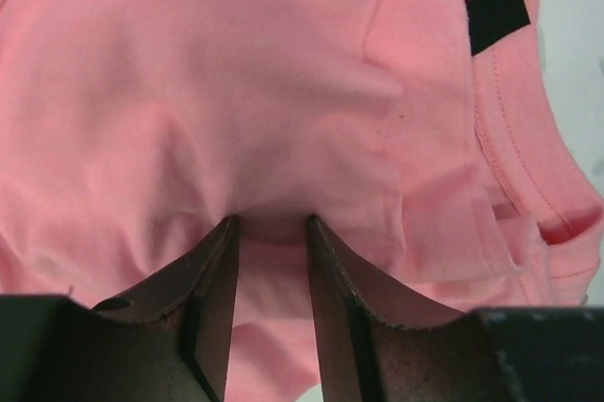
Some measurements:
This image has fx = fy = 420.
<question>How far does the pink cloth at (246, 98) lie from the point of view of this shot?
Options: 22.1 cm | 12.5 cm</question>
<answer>12.5 cm</answer>
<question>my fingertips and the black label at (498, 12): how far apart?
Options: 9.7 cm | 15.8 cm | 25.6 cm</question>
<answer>9.7 cm</answer>
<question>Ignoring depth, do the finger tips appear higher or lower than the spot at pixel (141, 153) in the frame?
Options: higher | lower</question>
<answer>lower</answer>
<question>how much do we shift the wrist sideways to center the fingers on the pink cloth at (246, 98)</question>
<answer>left 0.7 cm</answer>
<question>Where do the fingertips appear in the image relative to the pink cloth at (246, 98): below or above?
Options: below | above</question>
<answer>below</answer>
